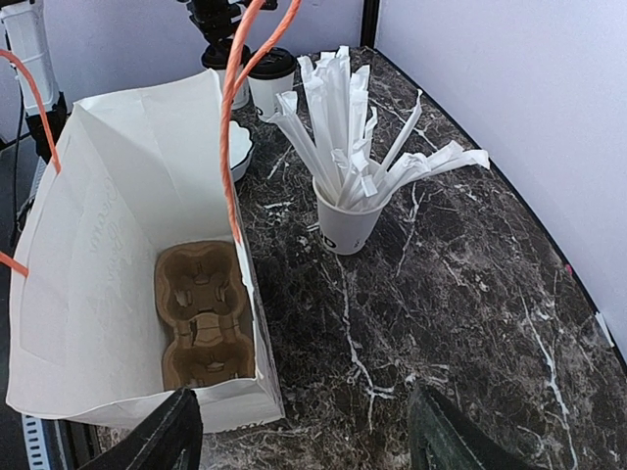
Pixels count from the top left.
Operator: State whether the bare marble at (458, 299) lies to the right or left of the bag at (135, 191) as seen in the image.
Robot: Right.
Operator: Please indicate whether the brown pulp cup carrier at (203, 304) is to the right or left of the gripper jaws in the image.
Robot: Left.
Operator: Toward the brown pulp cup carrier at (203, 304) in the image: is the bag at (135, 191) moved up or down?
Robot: Down.
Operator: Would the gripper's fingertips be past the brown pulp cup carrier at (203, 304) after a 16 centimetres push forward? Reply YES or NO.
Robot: NO.
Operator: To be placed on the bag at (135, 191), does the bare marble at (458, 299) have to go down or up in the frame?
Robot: Up.
